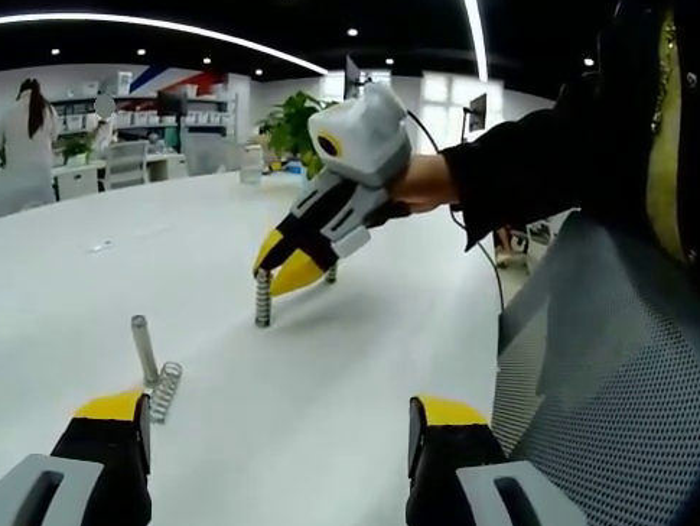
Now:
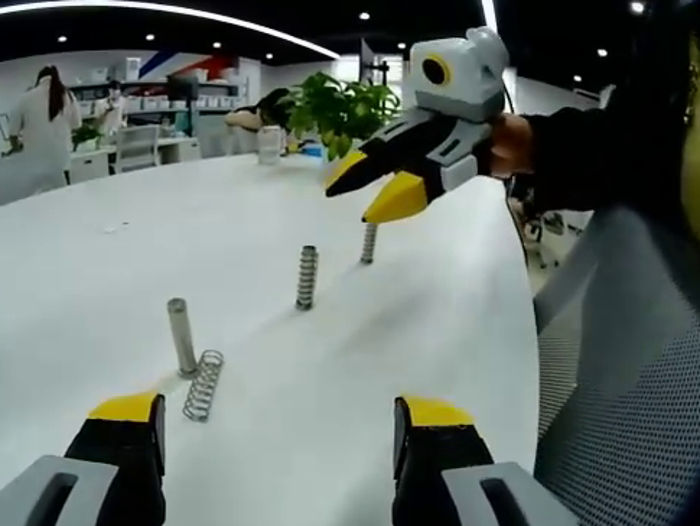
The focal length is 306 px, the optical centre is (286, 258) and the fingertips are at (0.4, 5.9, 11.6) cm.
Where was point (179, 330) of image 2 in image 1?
[142, 343]
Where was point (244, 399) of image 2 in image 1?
[202, 406]
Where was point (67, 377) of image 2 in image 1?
[51, 383]
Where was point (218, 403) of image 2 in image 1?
[176, 408]
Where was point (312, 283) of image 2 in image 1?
[269, 302]
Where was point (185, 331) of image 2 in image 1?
[147, 345]
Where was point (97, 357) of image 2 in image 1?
[76, 365]
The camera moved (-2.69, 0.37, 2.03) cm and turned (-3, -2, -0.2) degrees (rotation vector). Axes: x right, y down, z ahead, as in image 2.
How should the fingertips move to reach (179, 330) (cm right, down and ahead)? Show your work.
Same point in image 1: (142, 343)
Lens distortion: too large to triangulate
Depth: about 17.4 cm
Right of the camera: about -6.5 cm
Down from the camera: about 4.4 cm
From the fingertips = (right, down, depth) - fingertips = (-6.5, 4.4, 17.4) - (0.4, 5.9, 11.6) = (-6.9, -1.5, 5.8) cm
Is that point where the fingertips would close? no
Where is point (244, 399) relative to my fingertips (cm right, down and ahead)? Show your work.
Same point in image 1: (202, 406)
Lens distortion: too large to triangulate
Depth: about 17.8 cm
Right of the camera: about -2.7 cm
Down from the camera: about 9.0 cm
From the fingertips = (right, down, depth) - fingertips = (-2.7, 9.0, 17.8) - (0.4, 5.9, 11.6) = (-3.1, 3.1, 6.2) cm
Is that point where the fingertips would close? no
